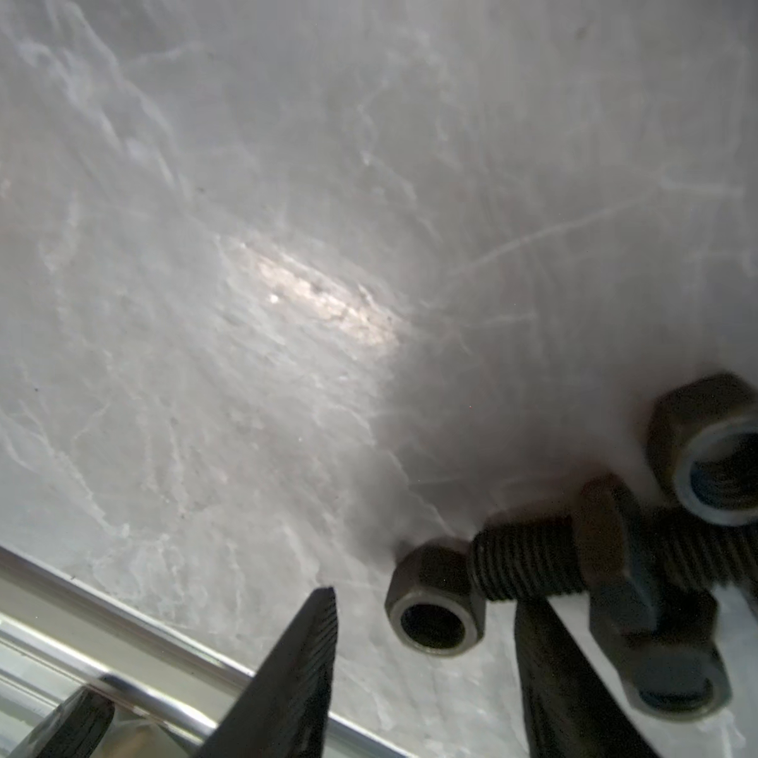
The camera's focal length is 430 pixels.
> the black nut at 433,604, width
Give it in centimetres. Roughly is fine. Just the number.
2
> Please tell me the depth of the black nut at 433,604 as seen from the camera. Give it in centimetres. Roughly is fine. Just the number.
10
